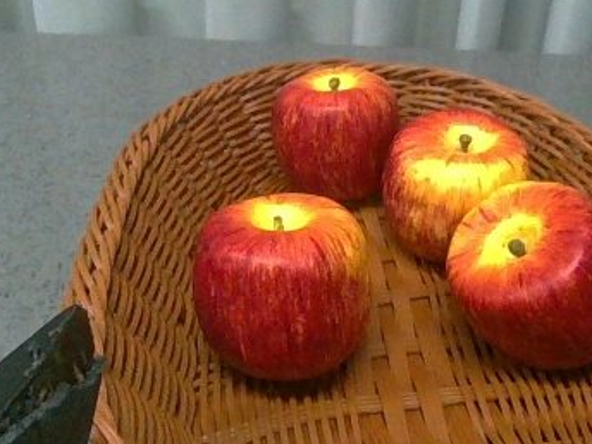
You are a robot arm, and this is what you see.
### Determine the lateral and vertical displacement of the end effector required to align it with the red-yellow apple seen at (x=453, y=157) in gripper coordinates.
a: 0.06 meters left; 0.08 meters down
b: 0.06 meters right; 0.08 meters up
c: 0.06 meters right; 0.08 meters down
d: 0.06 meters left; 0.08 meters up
c

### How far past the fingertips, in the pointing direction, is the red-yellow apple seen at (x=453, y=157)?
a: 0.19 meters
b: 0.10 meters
a

